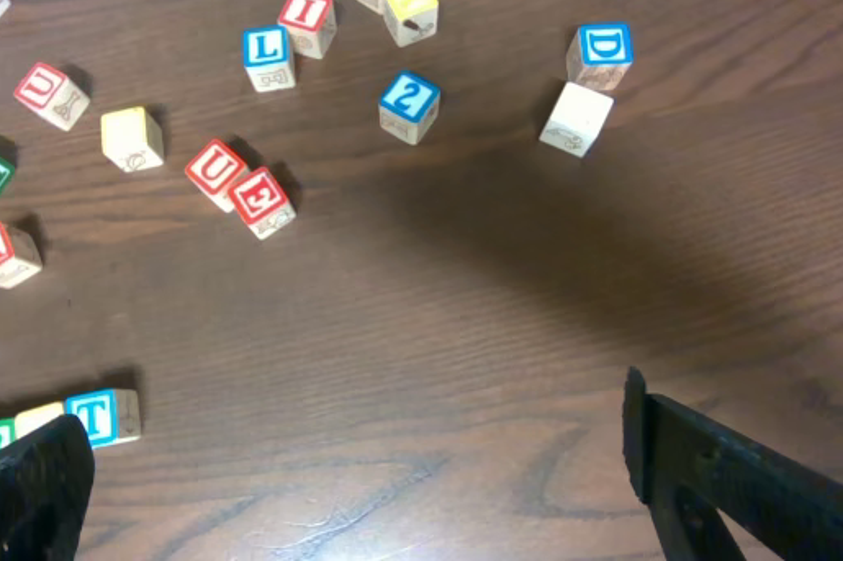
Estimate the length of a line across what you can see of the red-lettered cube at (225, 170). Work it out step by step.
Physical size ≈ 3.0 cm
Edges: (204, 192), (238, 159)
Size in pixels = √((238 − 204)² + (192 − 159)²) = 47 px
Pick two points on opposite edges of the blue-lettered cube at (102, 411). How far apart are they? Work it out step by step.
Physical size ≈ 3.2 cm
Edges: (98, 391), (110, 445)
Size in pixels = √((110 − 98)² + (445 − 391)²) = 55 px
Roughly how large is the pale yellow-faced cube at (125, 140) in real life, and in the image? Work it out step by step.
Physical size ≈ 3.9 cm
Edges: (101, 145), (161, 134)
Size in pixels = √((161 − 101)² + (145 − 134)²) = 61 px
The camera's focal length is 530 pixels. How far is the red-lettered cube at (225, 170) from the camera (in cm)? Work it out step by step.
Distance = focal length × physical size ÷ size in pixels = 530 × 3.0 ÷ 47 = 33.8 cm
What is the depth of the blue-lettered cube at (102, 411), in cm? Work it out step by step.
Distance = focal length × physical size ÷ size in pixels = 530 × 3.2 ÷ 55 = 30.8 cm
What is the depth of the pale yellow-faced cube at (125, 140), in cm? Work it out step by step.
Distance = focal length × physical size ÷ size in pixels = 530 × 3.9 ÷ 61 = 33.9 cm
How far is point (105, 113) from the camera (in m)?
0.393
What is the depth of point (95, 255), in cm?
36.4
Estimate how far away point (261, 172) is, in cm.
33.4
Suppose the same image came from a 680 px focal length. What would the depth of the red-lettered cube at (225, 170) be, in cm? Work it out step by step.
Distance = focal length × physical size ÷ size in pixels = 680 × 3.0 ÷ 47 = 43.4 cm
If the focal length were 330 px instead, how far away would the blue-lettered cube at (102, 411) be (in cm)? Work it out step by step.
Distance = focal length × physical size ÷ size in pixels = 330 × 3.2 ÷ 55 = 19.2 cm
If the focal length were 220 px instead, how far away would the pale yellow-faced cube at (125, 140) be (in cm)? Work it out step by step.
Distance = focal length × physical size ÷ size in pixels = 220 × 3.9 ÷ 61 = 14.1 cm
